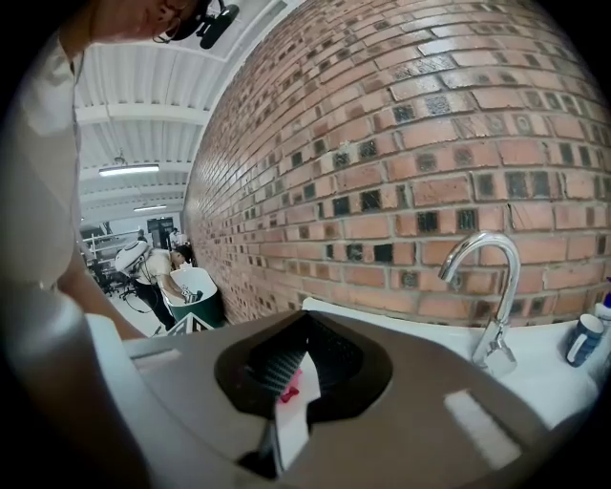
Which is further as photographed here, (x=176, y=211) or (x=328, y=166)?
(x=176, y=211)

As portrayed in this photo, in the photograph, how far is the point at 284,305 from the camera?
2.020 feet

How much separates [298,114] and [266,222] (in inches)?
16.86

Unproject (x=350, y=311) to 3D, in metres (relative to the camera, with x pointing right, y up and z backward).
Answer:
(0.126, -0.204, -0.384)

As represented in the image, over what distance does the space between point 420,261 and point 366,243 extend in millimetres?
129

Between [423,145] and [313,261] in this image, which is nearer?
[423,145]

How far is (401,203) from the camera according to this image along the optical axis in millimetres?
266

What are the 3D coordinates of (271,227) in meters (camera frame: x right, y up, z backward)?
(-0.148, 0.057, -0.582)

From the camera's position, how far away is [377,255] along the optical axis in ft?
1.05

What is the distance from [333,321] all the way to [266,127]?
2.333 feet

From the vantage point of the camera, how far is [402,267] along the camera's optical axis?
0.930 ft

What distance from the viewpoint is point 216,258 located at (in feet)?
4.55

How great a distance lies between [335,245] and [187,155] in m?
3.83

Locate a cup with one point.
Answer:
[581,339]

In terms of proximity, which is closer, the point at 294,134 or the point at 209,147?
the point at 294,134

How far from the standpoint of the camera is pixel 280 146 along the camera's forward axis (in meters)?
0.47

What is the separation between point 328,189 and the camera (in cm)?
37.7

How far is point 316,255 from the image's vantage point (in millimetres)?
446
